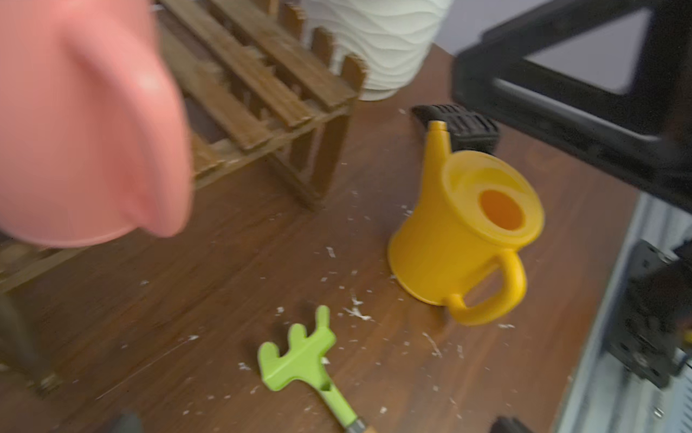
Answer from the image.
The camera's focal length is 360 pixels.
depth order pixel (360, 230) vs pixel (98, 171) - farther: pixel (360, 230)
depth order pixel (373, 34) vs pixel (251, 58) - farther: pixel (373, 34)
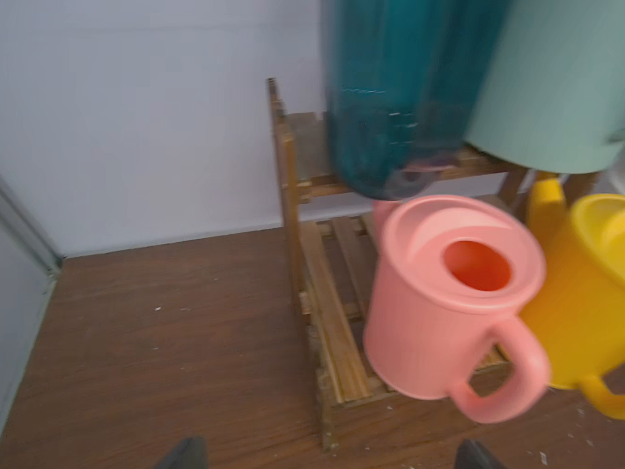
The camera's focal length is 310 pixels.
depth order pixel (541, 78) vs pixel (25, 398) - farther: pixel (25, 398)
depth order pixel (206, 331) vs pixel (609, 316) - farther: pixel (206, 331)
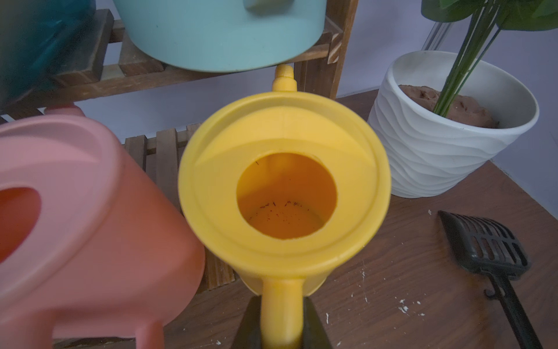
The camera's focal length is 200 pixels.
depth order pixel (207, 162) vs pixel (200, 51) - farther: pixel (200, 51)
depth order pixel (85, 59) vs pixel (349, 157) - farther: pixel (85, 59)
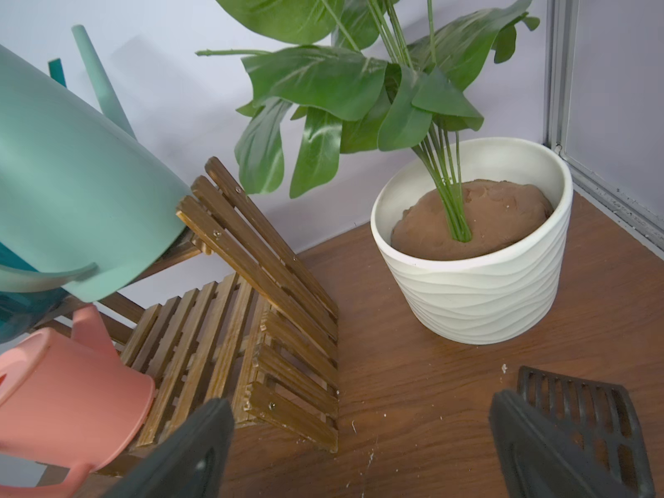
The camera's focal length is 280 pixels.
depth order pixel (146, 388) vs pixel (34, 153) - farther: pixel (146, 388)
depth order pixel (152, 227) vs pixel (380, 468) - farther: pixel (380, 468)
